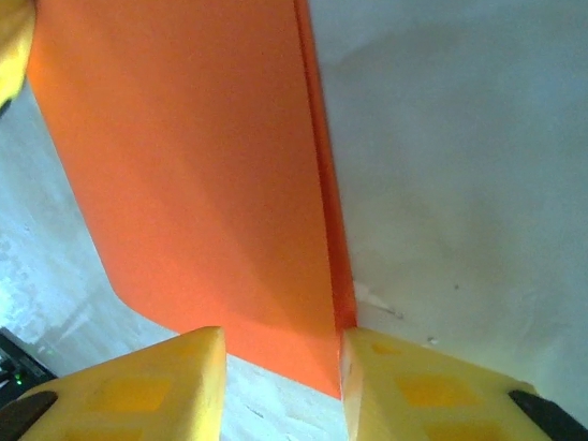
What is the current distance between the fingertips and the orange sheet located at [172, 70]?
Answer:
approx 6.4 cm
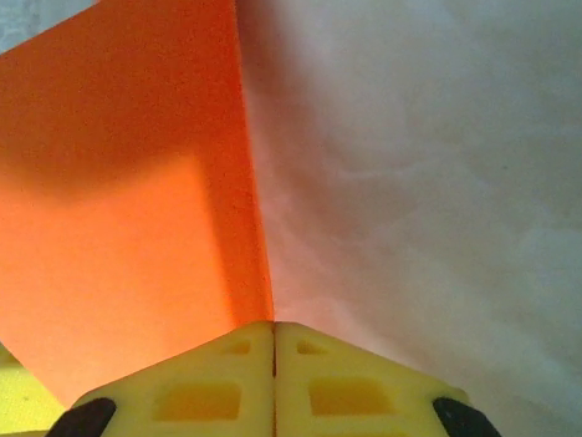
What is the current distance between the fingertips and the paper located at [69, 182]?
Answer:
approx 5.5 cm
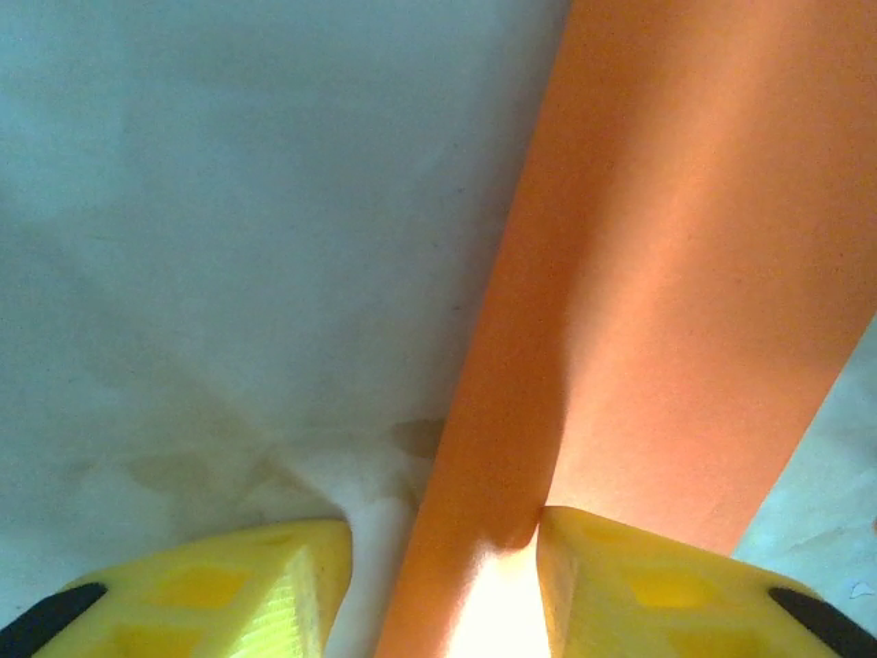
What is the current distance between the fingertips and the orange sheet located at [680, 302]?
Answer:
approx 5.6 cm
